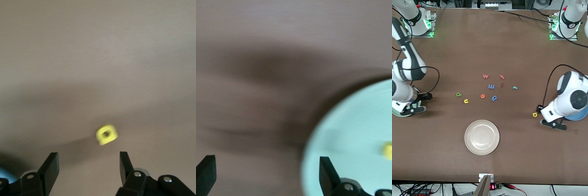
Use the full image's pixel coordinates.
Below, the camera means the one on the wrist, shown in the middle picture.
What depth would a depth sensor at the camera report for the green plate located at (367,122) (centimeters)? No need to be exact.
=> 20
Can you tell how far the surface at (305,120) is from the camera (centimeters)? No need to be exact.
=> 20
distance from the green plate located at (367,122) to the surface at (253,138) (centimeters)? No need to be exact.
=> 12
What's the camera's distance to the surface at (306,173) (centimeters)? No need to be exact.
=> 20
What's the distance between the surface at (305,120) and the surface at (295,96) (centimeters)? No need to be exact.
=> 3
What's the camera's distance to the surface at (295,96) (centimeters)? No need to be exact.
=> 19
